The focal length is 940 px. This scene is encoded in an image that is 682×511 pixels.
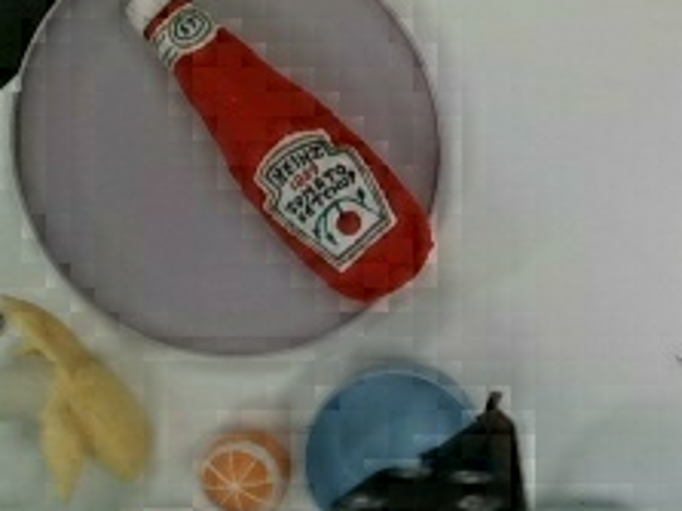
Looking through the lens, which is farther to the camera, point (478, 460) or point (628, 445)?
point (628, 445)

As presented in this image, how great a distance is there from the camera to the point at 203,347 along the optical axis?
555 mm

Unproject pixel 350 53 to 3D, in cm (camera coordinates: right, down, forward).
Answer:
(0.6, -11.5, 54.6)

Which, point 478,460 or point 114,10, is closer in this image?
point 478,460

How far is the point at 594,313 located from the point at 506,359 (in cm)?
5.8

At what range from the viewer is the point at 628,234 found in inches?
20.96

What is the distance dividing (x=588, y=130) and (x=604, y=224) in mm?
56

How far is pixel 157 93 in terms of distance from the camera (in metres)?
0.566

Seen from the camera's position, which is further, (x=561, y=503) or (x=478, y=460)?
(x=561, y=503)

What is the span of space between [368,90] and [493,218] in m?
0.103

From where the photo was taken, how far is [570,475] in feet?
1.718

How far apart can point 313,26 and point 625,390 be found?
274mm

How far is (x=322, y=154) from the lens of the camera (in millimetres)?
483

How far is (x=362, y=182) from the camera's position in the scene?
1.576 feet

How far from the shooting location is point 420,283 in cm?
54.0

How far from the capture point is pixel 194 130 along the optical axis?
56.5cm

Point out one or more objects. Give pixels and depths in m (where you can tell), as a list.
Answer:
- ketchup (289,175): 0.483 m
- pale lilac-grey plate (105,209)

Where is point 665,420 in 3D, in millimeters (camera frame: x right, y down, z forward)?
(185, 95, 522)
